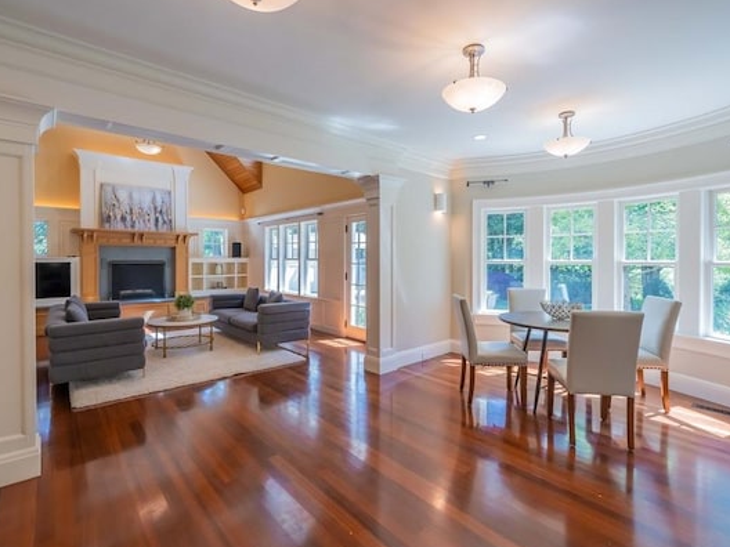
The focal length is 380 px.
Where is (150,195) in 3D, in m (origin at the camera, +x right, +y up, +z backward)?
(-4.55, 1.67, -8.21)

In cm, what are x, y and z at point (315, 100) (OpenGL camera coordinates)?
(-40, 142, -308)

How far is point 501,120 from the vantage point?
136 inches

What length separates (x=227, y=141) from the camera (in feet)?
9.82

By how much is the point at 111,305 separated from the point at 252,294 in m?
1.95

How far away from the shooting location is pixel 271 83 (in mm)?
2806

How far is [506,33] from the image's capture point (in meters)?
2.11

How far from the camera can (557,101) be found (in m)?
2.99

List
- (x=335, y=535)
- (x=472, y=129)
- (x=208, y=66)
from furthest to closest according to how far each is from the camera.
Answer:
1. (x=472, y=129)
2. (x=208, y=66)
3. (x=335, y=535)

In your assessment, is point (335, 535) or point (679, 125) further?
point (679, 125)

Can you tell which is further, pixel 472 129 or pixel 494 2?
pixel 472 129

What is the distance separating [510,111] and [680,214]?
202cm

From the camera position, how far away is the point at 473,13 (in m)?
1.94

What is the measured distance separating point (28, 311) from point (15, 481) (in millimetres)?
984

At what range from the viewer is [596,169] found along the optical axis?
4144 millimetres

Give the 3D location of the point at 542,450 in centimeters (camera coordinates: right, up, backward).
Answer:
(123, -122, -257)

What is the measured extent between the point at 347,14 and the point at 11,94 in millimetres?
1951

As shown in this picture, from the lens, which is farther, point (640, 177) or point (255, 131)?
point (640, 177)

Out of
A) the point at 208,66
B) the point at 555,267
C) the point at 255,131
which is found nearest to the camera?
the point at 208,66

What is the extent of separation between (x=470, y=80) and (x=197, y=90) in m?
1.98

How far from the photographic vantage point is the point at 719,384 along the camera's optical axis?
3300mm

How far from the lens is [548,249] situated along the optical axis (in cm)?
462

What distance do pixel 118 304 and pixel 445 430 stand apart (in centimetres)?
518
